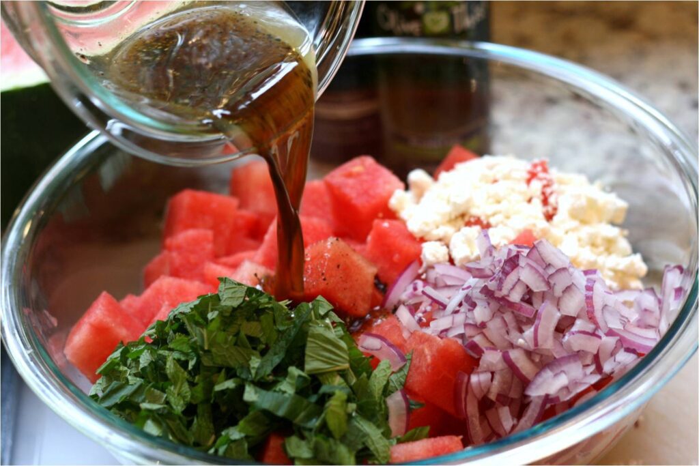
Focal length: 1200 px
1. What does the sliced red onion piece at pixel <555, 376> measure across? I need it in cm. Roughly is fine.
1 cm
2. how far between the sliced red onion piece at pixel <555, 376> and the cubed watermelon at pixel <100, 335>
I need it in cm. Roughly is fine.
17 cm
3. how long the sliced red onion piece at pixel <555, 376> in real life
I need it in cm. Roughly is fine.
2 cm
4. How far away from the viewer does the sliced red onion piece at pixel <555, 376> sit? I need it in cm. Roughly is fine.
39 cm
